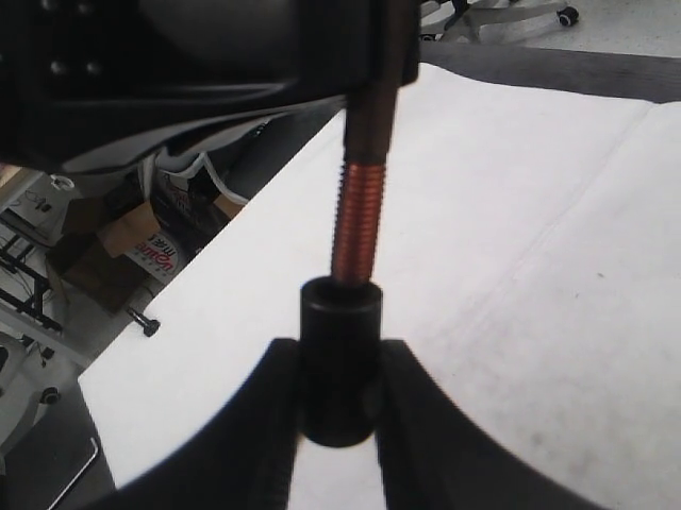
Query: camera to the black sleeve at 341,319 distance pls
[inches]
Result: About 4.0 inches.
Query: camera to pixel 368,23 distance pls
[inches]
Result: About 3.2 inches.
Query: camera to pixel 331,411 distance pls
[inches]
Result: About 4.2 inches.
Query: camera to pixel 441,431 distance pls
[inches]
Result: About 3.1 inches.
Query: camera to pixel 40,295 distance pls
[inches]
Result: About 99.5 inches.
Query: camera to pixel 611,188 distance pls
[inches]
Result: About 17.1 inches.
